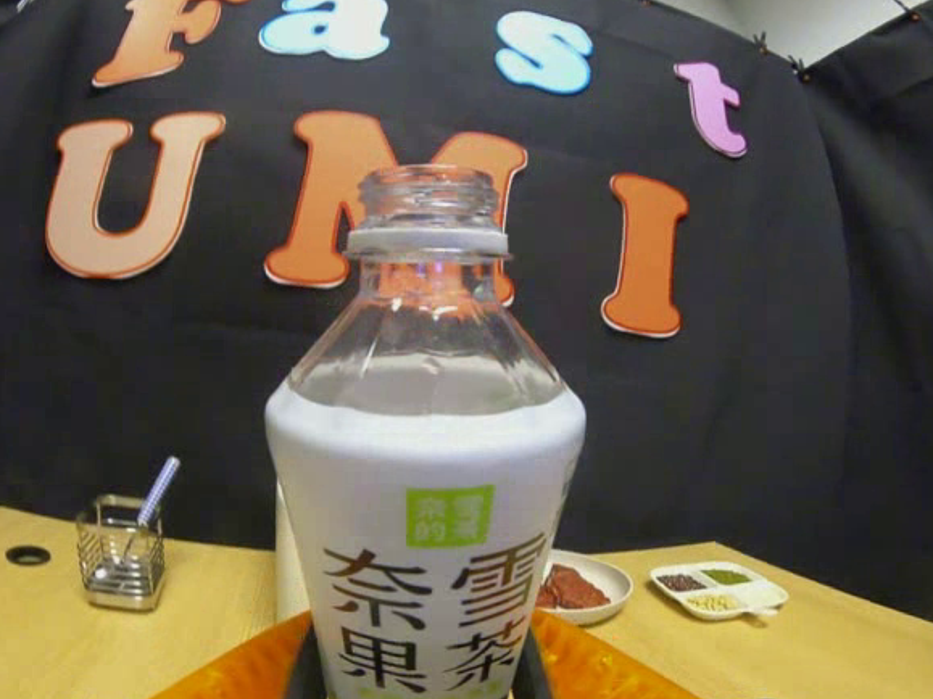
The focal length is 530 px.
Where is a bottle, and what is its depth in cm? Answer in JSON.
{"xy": [424, 419], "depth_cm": 7.9}
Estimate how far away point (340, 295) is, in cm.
66.2
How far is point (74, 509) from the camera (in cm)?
62.0
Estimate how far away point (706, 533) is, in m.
0.80
